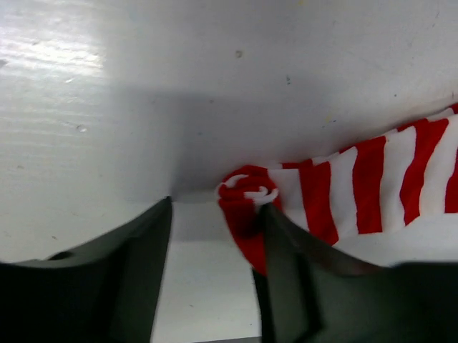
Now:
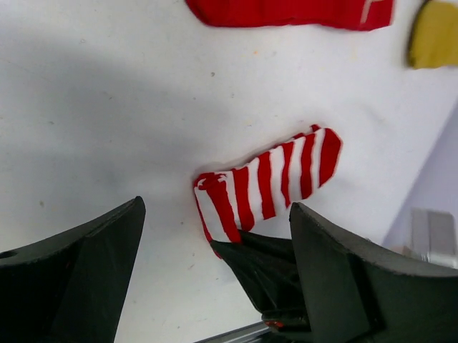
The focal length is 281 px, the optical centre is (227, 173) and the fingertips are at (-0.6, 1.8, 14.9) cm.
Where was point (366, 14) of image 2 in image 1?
out of view
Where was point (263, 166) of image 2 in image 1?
[366, 161]
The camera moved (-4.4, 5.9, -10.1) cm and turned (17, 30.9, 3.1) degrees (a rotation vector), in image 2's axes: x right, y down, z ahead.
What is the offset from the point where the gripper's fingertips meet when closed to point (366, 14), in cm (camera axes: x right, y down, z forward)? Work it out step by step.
Match in image 1: out of view, so can't triangulate
Estimated depth ≈ 25.6 cm
Right of the camera ≈ 12.8 cm
Down from the camera ≈ -14.7 cm
From the fingertips = (right, down, depth) - fingertips = (12.8, -14.7, 25.6) - (-0.6, 1.8, 14.9) = (13.4, -16.5, 10.7) cm
Between the fingers? no
